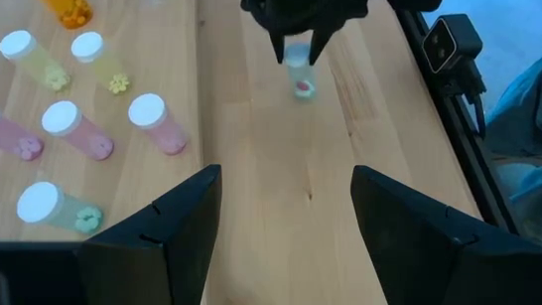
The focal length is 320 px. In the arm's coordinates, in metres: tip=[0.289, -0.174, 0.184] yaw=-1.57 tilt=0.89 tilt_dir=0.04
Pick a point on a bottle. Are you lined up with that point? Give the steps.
Bottle: pixel (21, 50)
Where the gripper would land if lowered straight down: (280, 267)
Gap right in the image ≈ -0.215 m
Gap up in the image ≈ 0.156 m
Image right, in the arm's axes = (cos(yaw), sin(yaw)) = (cos(-1.57), sin(-1.57)) = (0.001, -1.000)
Image up, in the arm's axes = (-sin(yaw), cos(yaw)) = (1.000, 0.001)
Move = gap right · image right + gap up · image up = -0.215 · (0.001, -1.000) + 0.156 · (1.000, 0.001) = (0.156, 0.215) m
New position = tip + move = (0.289, -0.174) + (0.156, 0.215) = (0.445, 0.041) m
Length of the move = √(0.156² + 0.215²) = 0.266 m
Lined up (within 0.02 m)? 0.266 ≥ 0.02, so no
